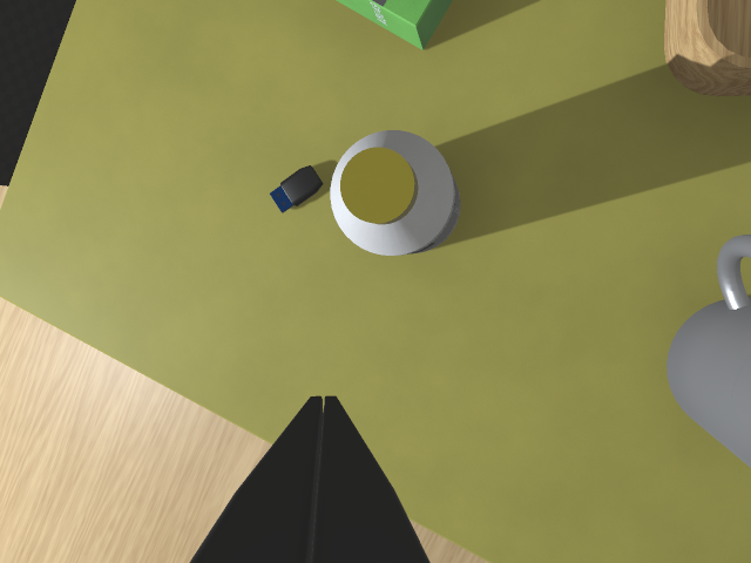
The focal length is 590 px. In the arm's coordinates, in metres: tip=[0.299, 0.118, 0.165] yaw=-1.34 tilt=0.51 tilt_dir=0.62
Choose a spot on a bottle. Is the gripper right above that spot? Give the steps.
Bottle: pixel (394, 194)
Where the gripper would land: (410, 320)
Error right in the picture ≈ 0.009 m (as if seen from straight overhead; perspective puts the point's pixel left of the landing spot)
Error up in the picture ≈ 0.065 m
Picture right, in the arm's axes = (cos(yaw), sin(yaw)) = (cos(-1.34), sin(-1.34)) = (0.229, -0.973)
Picture up, in the arm's axes = (-sin(yaw), cos(yaw)) = (0.973, 0.229)
Move = error right × picture right + error up × picture up = 0.009 × (0.229, -0.973) + 0.065 × (0.973, 0.229) = (0.065, 0.006) m
Goal = tip + move = (0.299, 0.118) + (0.065, 0.006) = (0.364, 0.124) m
Length of the move = √(0.065² + 0.006²) = 0.065 m
Lined up (within 0.02 m)? 0.065 ≥ 0.02, so no
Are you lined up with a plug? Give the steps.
Plug: pixel (297, 188)
Where the gripper would land: (410, 320)
Error right in the picture ≈ -0.065 m
Error up in the picture ≈ 0.080 m
Picture right, in the arm's axes = (cos(yaw), sin(yaw)) = (cos(-1.34), sin(-1.34)) = (0.229, -0.973)
Picture up, in the arm's axes = (-sin(yaw), cos(yaw)) = (0.973, 0.229)
Move = error right × picture right + error up × picture up = -0.065 × (0.229, -0.973) + 0.080 × (0.973, 0.229) = (0.063, 0.082) m
Goal = tip + move = (0.299, 0.118) + (0.063, 0.082) = (0.362, 0.200) m
Length of the move = √(0.063² + 0.082²) = 0.103 m
Lined up (within 0.02 m)? 0.103 ≥ 0.02, so no
